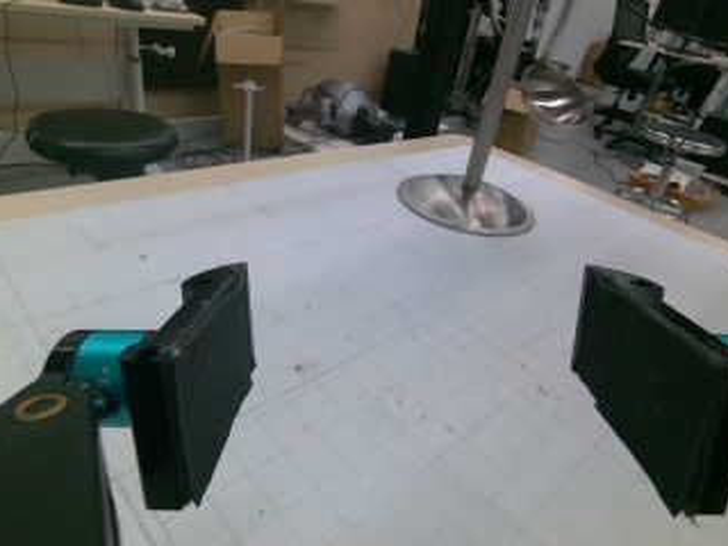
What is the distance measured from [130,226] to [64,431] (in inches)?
14.51

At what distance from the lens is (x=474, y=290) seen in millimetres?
385

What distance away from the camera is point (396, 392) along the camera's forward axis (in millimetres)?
278

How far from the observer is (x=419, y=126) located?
7.725ft

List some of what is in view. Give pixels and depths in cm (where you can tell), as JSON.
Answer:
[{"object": "black stool", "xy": [98, 137], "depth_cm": 109.0}, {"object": "metal pole", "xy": [494, 96], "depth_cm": 47.1}, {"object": "shiny ladle bowl", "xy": [558, 94]}, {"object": "white gridded mat", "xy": [362, 283], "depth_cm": 36.9}]

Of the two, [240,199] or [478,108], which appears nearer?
[240,199]

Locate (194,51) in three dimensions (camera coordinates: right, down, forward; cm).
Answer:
(-79.1, -103.7, 230.2)

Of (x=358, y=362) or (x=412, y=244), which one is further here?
(x=412, y=244)

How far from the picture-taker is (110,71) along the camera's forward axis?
1805mm

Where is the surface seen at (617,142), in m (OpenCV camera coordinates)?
(1.794, -0.925, 3.464)

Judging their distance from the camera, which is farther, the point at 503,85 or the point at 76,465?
the point at 503,85

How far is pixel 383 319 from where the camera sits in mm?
334

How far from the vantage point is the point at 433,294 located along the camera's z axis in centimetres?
36.9

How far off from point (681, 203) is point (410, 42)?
6.589 ft

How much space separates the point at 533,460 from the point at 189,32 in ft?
8.116

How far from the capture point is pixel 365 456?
0.239 m

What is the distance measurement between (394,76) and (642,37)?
5.814ft

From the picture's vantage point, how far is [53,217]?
38.1 centimetres
